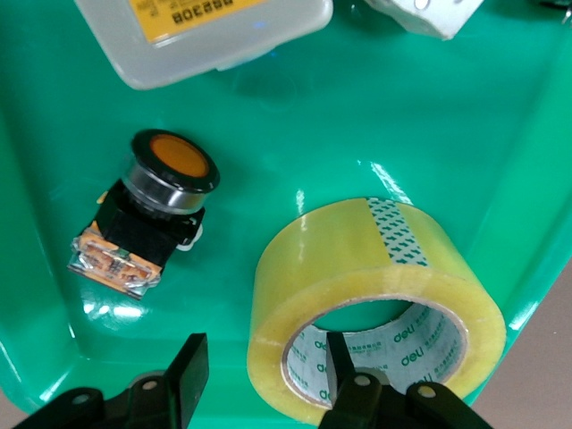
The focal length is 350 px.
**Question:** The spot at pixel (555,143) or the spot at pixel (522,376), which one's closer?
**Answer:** the spot at pixel (555,143)

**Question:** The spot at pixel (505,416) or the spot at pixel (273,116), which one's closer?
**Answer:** the spot at pixel (273,116)

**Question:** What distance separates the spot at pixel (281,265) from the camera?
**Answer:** 14.6 centimeters

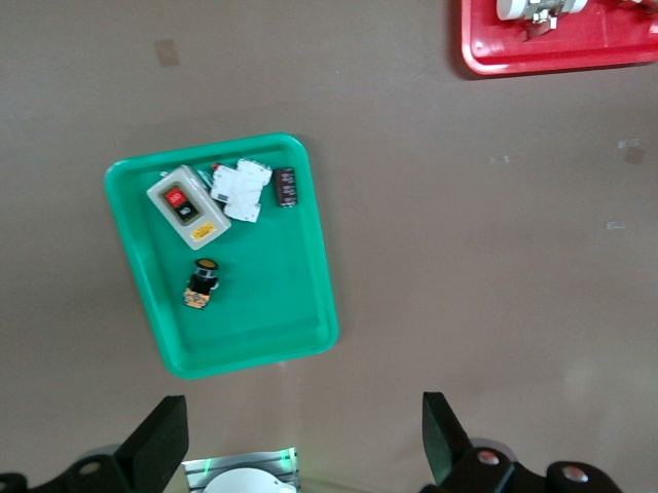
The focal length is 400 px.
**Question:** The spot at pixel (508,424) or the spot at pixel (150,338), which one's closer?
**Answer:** the spot at pixel (150,338)

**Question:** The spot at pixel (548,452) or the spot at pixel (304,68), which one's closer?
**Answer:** the spot at pixel (304,68)

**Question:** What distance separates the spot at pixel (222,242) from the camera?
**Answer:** 57.2 centimeters

